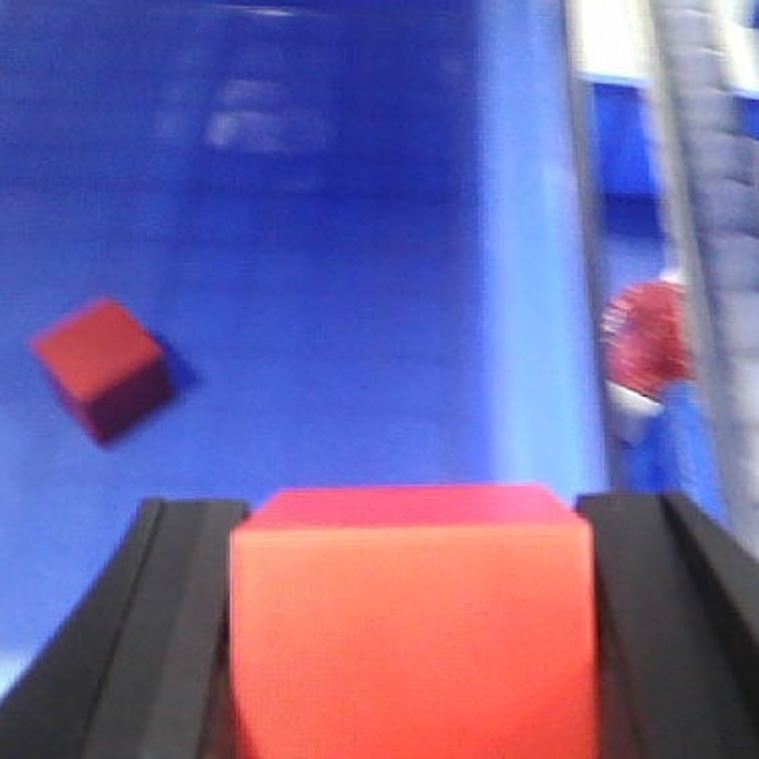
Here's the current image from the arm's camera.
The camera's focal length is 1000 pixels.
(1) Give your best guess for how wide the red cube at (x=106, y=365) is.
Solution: Looks like 3.9 cm.
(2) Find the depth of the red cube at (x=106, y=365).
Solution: Looks like 37.8 cm.
